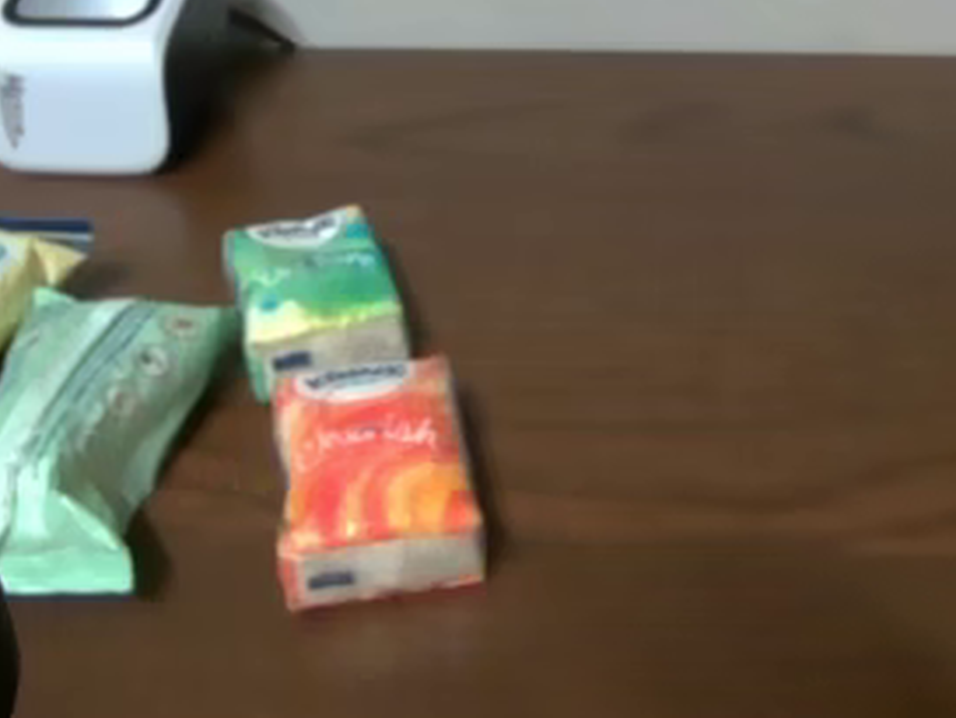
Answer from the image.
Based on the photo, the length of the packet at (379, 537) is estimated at 66 millimetres.
